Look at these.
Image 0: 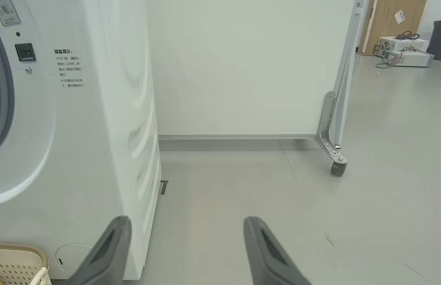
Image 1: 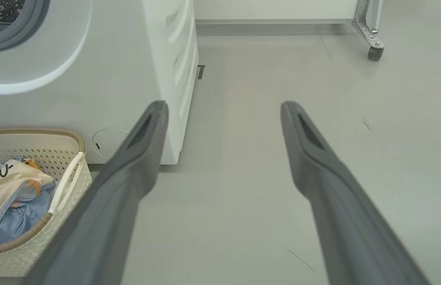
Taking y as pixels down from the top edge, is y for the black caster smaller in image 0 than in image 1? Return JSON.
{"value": "no"}
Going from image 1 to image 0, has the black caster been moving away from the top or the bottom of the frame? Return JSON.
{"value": "the top"}
